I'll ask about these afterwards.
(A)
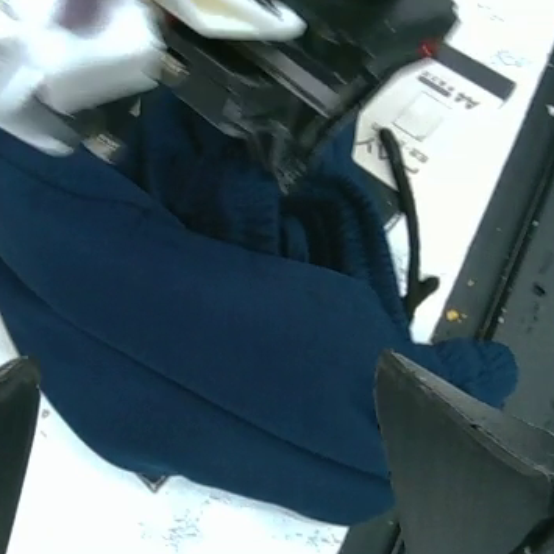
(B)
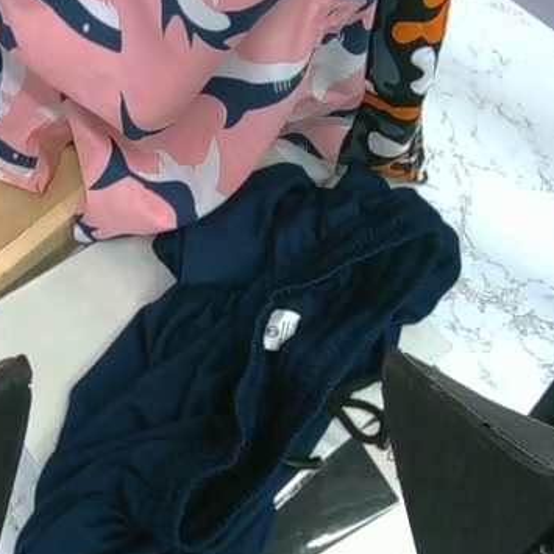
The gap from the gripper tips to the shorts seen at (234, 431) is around 23.4 cm.
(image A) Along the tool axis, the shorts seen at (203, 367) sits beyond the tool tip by 6.4 cm.
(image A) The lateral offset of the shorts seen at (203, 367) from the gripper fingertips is 0.2 cm left.
